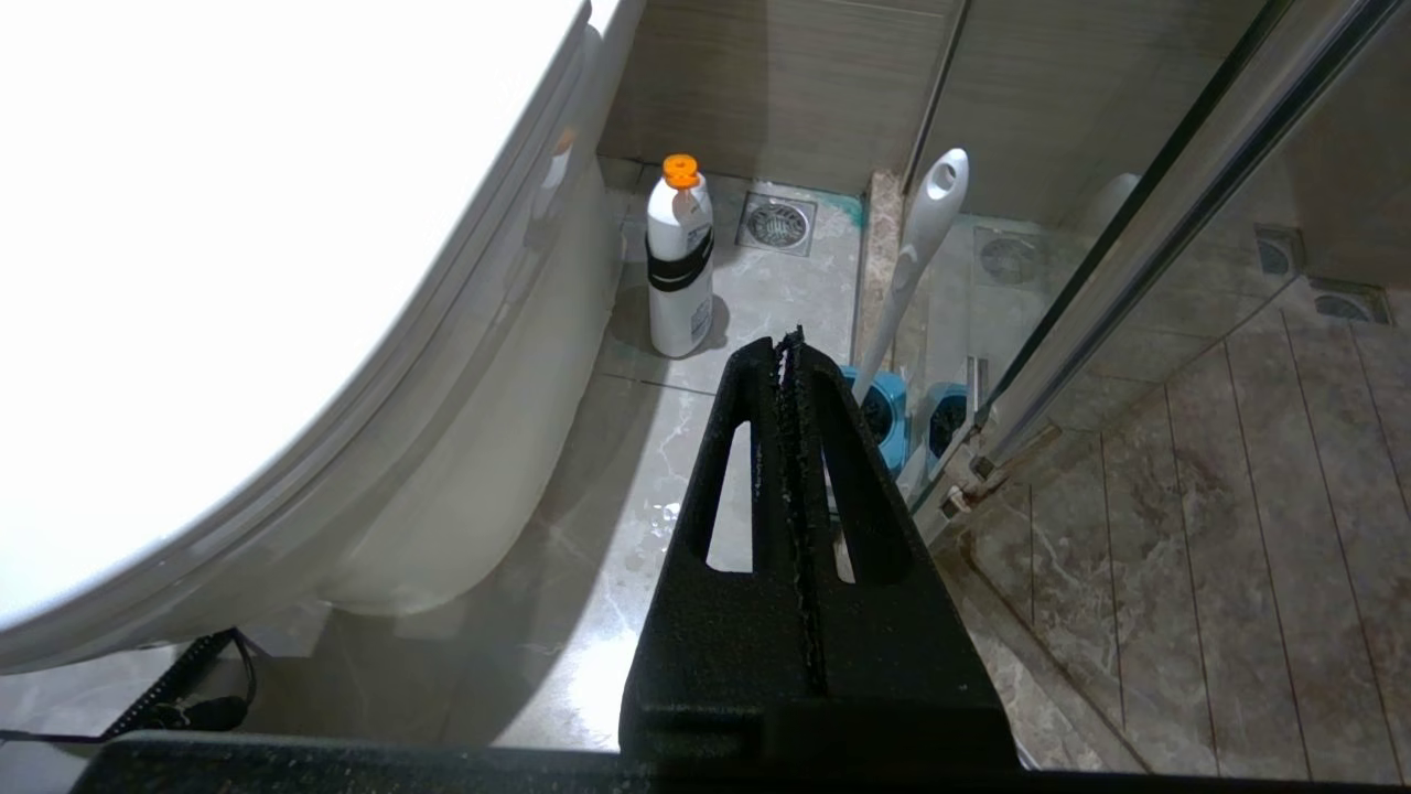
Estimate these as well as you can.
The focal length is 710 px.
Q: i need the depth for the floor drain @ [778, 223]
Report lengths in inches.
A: 38.0
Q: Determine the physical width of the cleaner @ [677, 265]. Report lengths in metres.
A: 0.068
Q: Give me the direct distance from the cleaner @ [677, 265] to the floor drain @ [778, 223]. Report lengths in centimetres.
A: 30.4
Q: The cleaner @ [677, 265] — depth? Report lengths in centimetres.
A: 70.9
